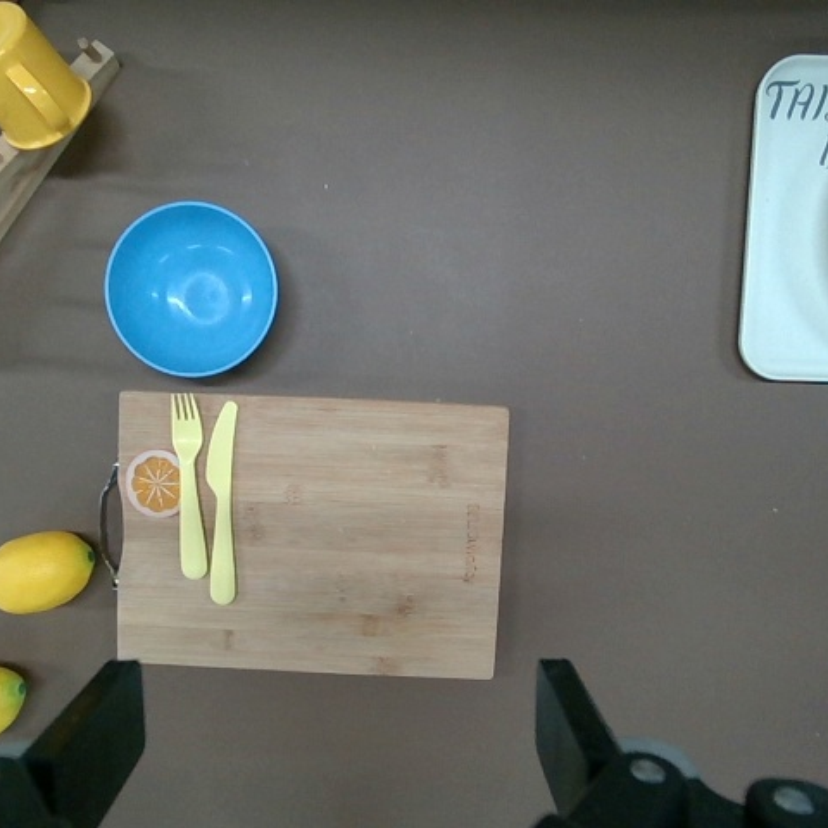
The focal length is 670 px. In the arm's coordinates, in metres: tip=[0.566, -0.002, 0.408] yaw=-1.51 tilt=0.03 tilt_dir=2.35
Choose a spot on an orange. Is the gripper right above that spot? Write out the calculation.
Orange: pixel (154, 473)
Going straight down, the gripper lands at: (382, 443)
Error right in the picture ≈ -0.194 m
Error up in the picture ≈ -0.021 m
Picture right, in the arm's axes = (cos(yaw), sin(yaw)) = (cos(-1.51), sin(-1.51)) = (0.061, -0.998)
Picture up, in the arm's axes = (-sin(yaw), cos(yaw)) = (0.998, 0.061)
Move = error right · picture right + error up · picture up = -0.194 · (0.061, -0.998) + (-0.021) · (0.998, 0.061) = (-0.033, 0.192) m
Target = tip + move = (0.566, -0.002) + (-0.033, 0.192) = (0.533, 0.190) m
Distance to move = √((-0.033)² + 0.192²) = 0.195 m
Lined up (within 0.02 m)? 0.195 ≥ 0.02, so no
